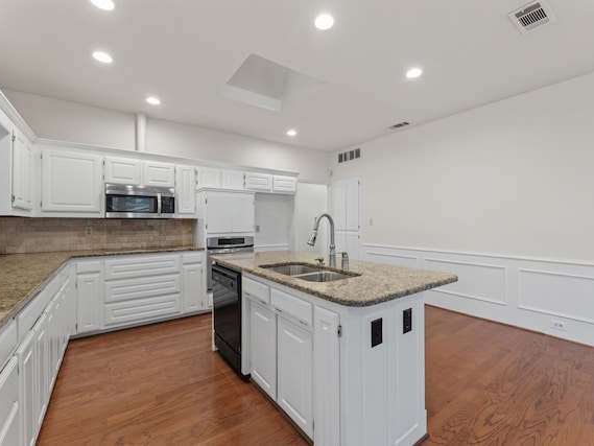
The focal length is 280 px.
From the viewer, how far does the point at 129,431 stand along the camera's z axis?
5.95 ft

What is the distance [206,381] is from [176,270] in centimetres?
182

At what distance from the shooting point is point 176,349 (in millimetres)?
2958

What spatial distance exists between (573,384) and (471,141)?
117 inches

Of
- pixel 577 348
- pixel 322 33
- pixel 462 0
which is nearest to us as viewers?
pixel 462 0

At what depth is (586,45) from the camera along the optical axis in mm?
2431

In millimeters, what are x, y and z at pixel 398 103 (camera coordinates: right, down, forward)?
(1360, -1591, 3693)

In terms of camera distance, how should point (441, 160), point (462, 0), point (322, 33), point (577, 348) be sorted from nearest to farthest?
point (462, 0) → point (322, 33) → point (577, 348) → point (441, 160)

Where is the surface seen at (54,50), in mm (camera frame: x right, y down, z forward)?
(-2196, -1567, 2641)

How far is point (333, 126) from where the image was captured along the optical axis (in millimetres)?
4627

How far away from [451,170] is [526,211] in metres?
1.11

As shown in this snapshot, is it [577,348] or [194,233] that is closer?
[577,348]

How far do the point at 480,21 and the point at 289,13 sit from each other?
151 centimetres

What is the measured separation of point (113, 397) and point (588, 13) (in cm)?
466

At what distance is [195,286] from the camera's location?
3.93 meters

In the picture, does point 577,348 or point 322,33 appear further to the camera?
point 577,348

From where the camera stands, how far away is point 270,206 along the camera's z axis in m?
5.52

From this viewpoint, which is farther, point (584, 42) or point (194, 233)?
point (194, 233)

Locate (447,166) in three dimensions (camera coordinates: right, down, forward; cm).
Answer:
(227, -85, 413)

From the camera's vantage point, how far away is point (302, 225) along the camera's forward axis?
666cm

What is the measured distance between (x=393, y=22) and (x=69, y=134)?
13.1ft

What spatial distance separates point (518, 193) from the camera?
3.39 metres

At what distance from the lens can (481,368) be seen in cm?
245
